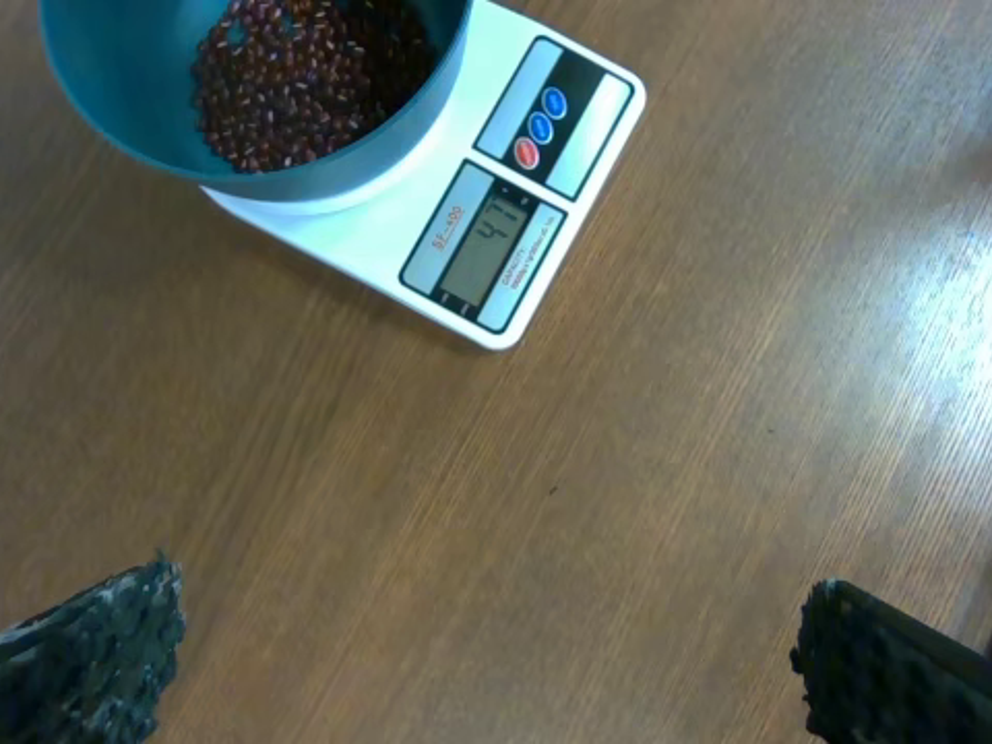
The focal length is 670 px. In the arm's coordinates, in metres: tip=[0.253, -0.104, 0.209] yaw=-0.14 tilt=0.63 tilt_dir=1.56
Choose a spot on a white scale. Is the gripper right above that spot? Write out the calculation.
White scale: pixel (503, 228)
Going straight down, the gripper lands at: (540, 527)
Offset right in the image ≈ -0.017 m
Offset up in the image ≈ 0.138 m
Image right, in the arm's axes = (cos(yaw), sin(yaw)) = (cos(-0.14), sin(-0.14)) = (0.990, -0.140)
Image up, in the arm's axes = (-sin(yaw), cos(yaw)) = (0.140, 0.990)
Move = offset right × image right + offset up × image up = -0.017 × (0.990, -0.140) + 0.138 × (0.140, 0.990) = (0.002, 0.139) m
Goal = tip + move = (0.253, -0.104) + (0.002, 0.139) = (0.255, 0.035) m
Length of the move = √(0.002² + 0.139²) = 0.139 m
Lined up (within 0.02 m)? 0.139 ≥ 0.02, so no
